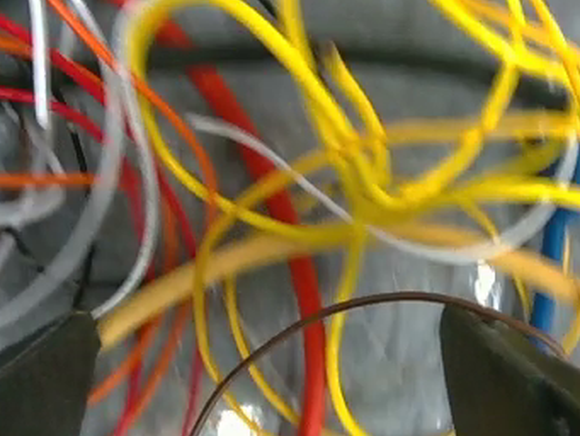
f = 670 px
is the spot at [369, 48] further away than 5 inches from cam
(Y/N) Y
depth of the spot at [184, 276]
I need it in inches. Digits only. 6.2
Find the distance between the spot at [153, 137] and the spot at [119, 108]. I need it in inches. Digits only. 0.4
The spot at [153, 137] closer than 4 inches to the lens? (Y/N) N
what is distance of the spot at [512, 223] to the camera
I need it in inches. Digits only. 7.3
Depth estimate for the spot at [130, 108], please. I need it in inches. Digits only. 5.8
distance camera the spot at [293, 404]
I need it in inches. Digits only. 6.8
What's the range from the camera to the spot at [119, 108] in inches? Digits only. 5.9
